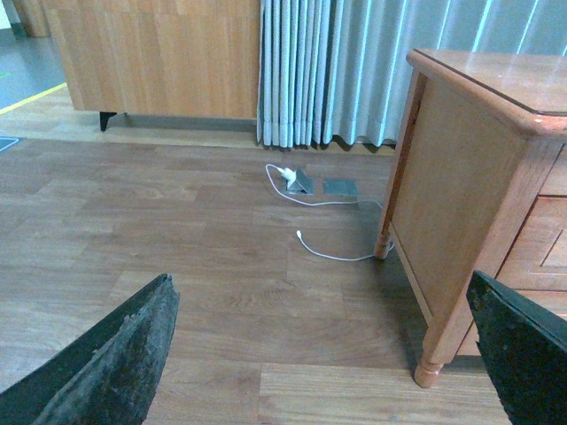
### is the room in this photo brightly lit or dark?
bright

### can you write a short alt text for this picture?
a wooden floor with a loose cable on it, next to a wooden desk and a curtain, seen between two dark gripper fingers.

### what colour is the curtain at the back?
pale blue

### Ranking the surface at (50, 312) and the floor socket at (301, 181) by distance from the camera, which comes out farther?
floor socket at (301, 181)

